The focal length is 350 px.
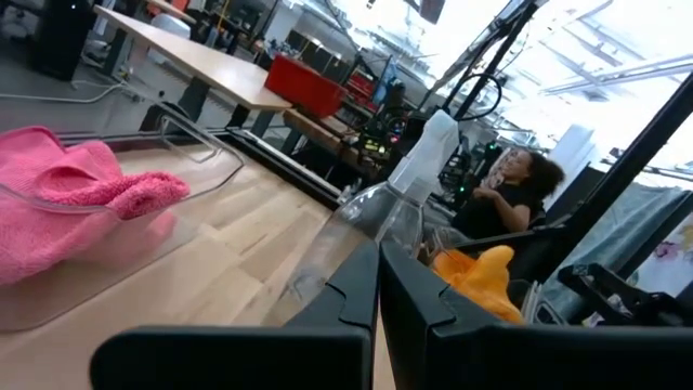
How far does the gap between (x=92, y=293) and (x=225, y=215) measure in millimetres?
231

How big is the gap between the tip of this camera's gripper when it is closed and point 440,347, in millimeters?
53

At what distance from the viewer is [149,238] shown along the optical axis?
0.33 m

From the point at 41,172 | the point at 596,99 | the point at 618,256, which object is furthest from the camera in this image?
the point at 596,99

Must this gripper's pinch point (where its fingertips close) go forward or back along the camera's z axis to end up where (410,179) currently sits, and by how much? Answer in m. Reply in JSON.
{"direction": "forward", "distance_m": 0.144}

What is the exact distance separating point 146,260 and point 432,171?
283mm

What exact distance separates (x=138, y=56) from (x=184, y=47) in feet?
7.82

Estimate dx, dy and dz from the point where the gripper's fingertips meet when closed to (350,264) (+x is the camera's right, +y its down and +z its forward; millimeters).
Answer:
(-10, -3, -24)

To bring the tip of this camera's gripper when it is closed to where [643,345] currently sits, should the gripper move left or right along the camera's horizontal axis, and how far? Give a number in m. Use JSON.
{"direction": "right", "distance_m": 0.020}

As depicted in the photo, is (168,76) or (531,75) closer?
(168,76)

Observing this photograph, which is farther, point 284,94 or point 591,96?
point 591,96

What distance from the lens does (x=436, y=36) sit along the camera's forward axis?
4.75 m

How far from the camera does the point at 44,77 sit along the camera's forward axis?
254.0cm

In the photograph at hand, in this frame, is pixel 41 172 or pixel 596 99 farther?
pixel 596 99

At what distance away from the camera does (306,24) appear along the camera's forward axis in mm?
4891

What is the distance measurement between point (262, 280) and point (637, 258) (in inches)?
120.74

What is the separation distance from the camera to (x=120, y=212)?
237mm

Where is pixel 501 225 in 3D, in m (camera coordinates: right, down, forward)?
(0.882, 0.161, 2.017)

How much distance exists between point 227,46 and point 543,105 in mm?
4501

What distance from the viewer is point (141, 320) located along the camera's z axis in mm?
284

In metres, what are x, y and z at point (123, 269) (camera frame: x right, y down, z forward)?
(-0.202, 0.064, 0.312)

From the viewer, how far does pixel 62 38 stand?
2573 mm

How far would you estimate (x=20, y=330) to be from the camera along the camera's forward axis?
0.23 metres

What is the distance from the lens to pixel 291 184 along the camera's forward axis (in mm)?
768

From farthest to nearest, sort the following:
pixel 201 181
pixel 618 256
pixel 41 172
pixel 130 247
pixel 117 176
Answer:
pixel 618 256
pixel 201 181
pixel 117 176
pixel 130 247
pixel 41 172

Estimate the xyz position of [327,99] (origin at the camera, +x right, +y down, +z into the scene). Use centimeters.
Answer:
(-12.5, -58.1, 206.3)

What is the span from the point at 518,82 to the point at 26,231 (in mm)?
5522
